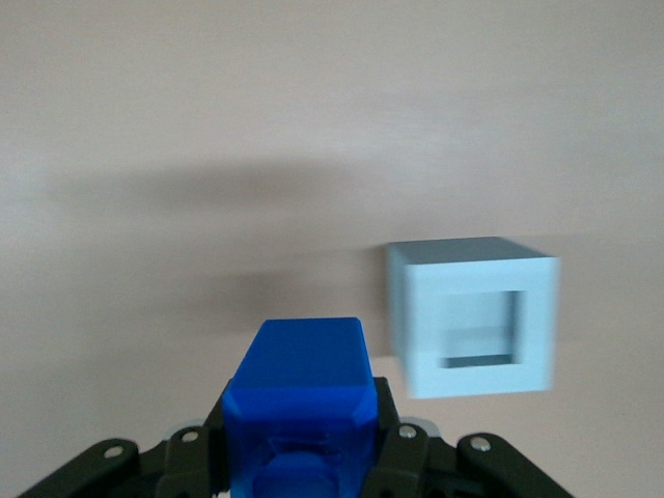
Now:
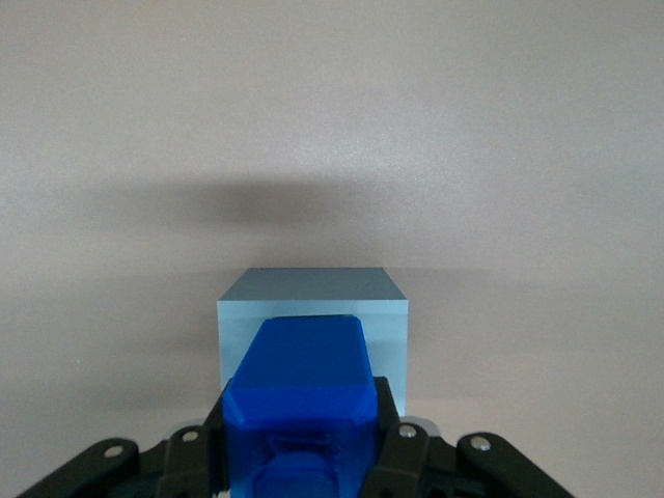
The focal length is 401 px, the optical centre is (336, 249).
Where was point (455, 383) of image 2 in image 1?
[561, 330]
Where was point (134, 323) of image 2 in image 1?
[299, 294]
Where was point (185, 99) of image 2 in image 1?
[339, 104]
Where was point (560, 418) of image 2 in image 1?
[648, 355]
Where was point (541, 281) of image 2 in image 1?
[632, 242]
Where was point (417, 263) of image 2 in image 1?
[531, 231]
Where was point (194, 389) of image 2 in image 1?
hidden
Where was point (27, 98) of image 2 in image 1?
[210, 111]
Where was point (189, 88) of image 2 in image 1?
[343, 95]
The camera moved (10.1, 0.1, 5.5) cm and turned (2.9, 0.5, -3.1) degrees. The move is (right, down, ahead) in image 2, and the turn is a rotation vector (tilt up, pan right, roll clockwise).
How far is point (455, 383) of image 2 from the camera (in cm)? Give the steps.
Same point in image 1: (561, 330)
Lens distortion: small
Corrected for the turn = (561, 330) rotated by (-2.9, -0.5, 3.1) degrees = (554, 363)
Disparity in x = 554 - 455 = 99 px
Pixels from centre = 554 - 336 = 218 px
Depth = (focal length * move right - pixels from centre * move ahead) / disparity = (401 * 10.1 - 218 * 5.5) / 99 = (4050.1 - 1199) / 99 = 2851.1 / 99 = 28.8 cm
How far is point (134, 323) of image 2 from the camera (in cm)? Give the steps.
Same point in image 1: (299, 294)
Lens distortion: small
Corrected for the turn = (299, 294) rotated by (-2.9, -0.5, 3.1) degrees = (292, 313)
Disparity in x = 292 - 134 = 158 px
Pixels from centre = 292 - 336 = -44 px
Depth = (focal length * move right - pixels from centre * move ahead) / disparity = (401 * 10.1 - (-44) * 5.5) / 158 = (4050.1 - (-242)) / 158 = 4292.1 / 158 = 27.2 cm
